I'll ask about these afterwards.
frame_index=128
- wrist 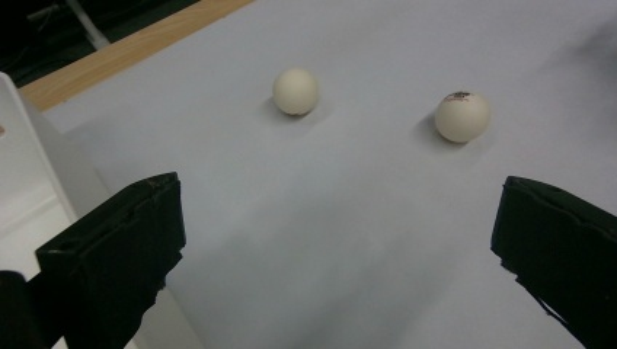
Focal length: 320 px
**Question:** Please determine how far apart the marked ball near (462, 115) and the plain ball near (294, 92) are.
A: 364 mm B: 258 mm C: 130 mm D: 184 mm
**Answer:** C: 130 mm

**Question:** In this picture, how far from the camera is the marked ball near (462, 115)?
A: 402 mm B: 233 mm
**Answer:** B: 233 mm

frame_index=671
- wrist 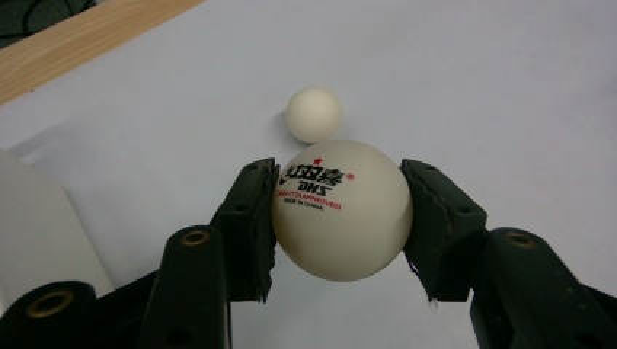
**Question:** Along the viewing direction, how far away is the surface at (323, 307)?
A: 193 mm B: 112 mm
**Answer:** A: 193 mm

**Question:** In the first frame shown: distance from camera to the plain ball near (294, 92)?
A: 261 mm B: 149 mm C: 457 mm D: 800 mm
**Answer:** A: 261 mm

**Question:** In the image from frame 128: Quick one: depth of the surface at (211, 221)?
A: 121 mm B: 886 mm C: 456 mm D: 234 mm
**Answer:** D: 234 mm

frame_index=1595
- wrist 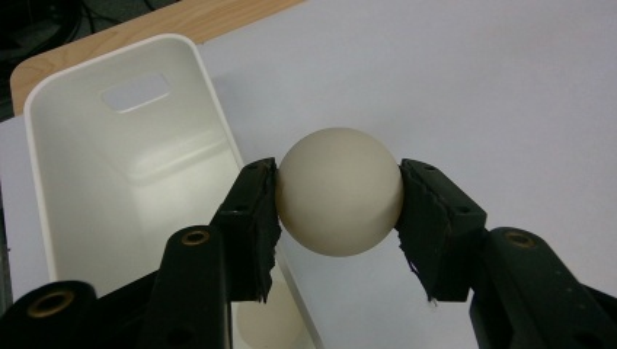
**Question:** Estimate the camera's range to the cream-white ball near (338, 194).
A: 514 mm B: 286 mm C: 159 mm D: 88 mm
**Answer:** D: 88 mm

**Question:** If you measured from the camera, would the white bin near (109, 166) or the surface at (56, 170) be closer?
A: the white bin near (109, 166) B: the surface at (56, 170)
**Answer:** B: the surface at (56, 170)

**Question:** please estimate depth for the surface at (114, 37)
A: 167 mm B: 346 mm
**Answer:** B: 346 mm

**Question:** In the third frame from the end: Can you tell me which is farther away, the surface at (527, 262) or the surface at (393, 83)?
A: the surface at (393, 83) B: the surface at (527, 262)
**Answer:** A: the surface at (393, 83)

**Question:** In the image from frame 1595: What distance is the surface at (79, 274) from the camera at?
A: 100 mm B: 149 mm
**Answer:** B: 149 mm

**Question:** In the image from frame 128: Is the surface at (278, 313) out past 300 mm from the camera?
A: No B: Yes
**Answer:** A: No

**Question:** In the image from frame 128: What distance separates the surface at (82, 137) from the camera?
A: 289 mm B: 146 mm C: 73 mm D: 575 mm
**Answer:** A: 289 mm

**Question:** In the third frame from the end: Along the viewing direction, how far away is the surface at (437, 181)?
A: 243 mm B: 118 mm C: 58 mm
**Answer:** A: 243 mm

